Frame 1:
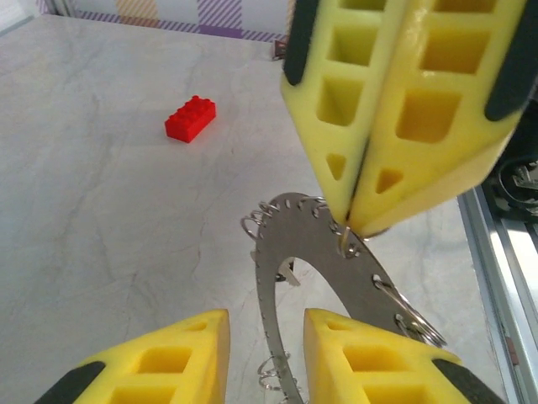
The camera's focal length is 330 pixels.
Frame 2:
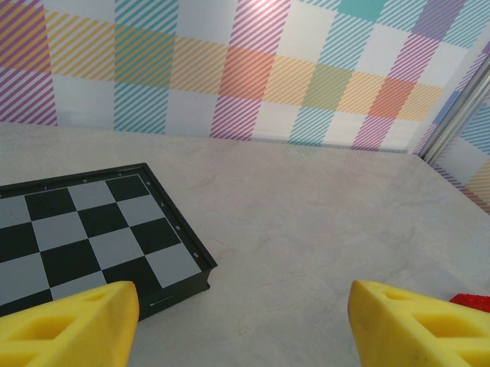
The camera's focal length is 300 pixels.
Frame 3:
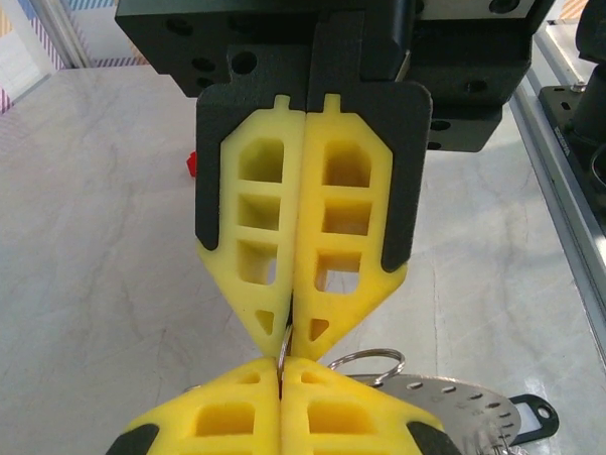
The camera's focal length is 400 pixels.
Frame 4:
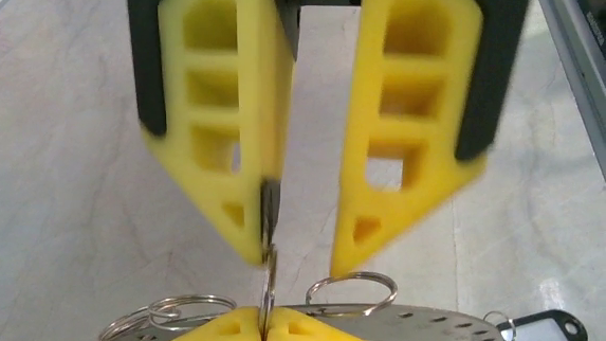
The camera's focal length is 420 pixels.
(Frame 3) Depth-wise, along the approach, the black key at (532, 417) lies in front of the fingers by 8 cm.
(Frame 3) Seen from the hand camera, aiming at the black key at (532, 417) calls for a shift down.
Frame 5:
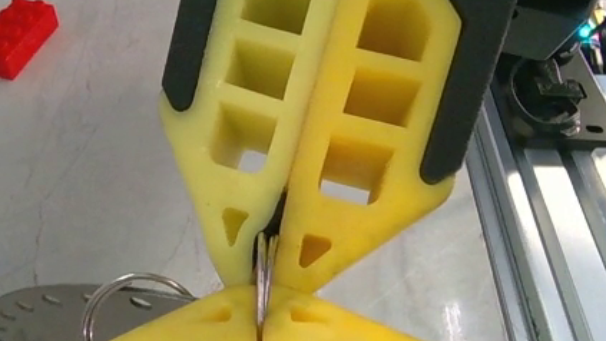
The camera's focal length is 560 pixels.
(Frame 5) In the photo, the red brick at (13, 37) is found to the left of the gripper.
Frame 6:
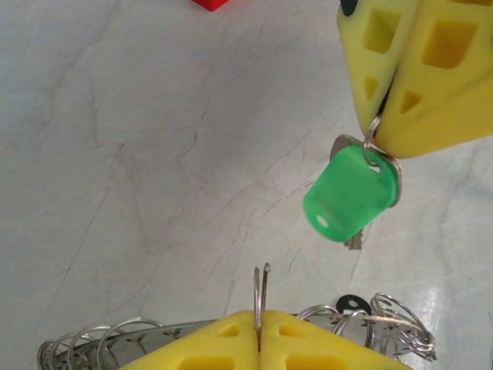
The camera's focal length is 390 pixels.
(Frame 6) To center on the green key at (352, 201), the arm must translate right.
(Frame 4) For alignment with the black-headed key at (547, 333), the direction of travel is right.
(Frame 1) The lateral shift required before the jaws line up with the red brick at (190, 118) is 9 cm left.
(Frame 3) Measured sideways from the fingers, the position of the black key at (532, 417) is 14 cm right.
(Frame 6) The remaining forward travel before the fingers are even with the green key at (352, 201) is 3 cm.
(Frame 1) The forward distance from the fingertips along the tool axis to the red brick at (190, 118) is 32 cm.
